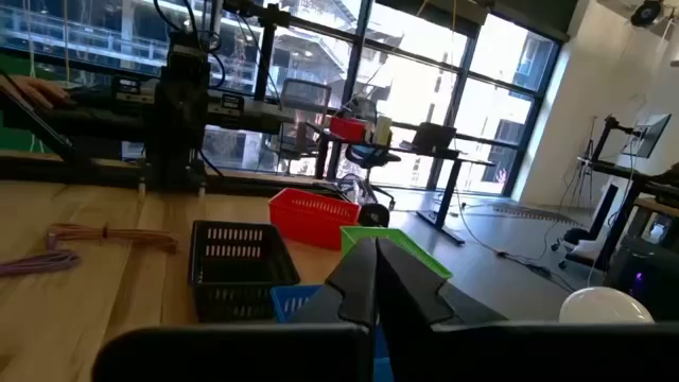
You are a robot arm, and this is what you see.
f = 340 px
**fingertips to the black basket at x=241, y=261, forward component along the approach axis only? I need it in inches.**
13.0 inches more.

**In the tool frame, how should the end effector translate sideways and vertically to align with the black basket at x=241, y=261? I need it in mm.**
Move the gripper 162 millimeters to the left and 213 millimeters down.

